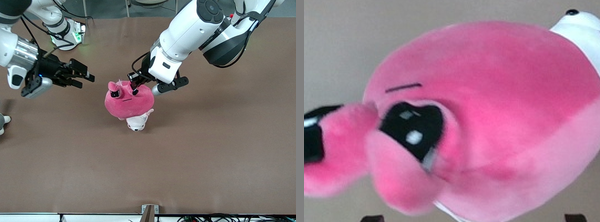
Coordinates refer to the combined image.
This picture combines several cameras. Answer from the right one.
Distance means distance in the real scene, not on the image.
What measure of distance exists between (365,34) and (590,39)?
616 mm

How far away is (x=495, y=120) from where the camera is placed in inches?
9.53

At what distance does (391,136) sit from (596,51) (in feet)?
0.89

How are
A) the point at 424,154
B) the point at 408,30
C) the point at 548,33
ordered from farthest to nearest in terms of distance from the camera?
the point at 408,30, the point at 548,33, the point at 424,154

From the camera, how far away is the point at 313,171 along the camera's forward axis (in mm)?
296

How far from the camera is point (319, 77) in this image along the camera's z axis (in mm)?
1101

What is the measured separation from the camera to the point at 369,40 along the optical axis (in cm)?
93.3

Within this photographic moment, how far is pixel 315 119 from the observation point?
307mm

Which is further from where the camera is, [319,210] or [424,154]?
[319,210]

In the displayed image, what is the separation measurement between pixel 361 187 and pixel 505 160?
864 mm

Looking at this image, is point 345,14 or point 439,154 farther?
point 345,14

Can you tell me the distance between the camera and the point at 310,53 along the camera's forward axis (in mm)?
1119

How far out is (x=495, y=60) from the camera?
26.3cm

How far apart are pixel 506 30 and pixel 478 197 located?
0.12m

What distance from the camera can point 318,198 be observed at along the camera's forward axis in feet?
4.11

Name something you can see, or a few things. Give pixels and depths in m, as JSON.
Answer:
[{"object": "toy", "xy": [499, 118], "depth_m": 0.243}]

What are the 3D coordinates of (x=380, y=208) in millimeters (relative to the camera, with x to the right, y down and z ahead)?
(-157, 217, 1015)

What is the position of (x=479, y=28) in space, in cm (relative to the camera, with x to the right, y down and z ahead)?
(2.0, -5.8, 29.7)
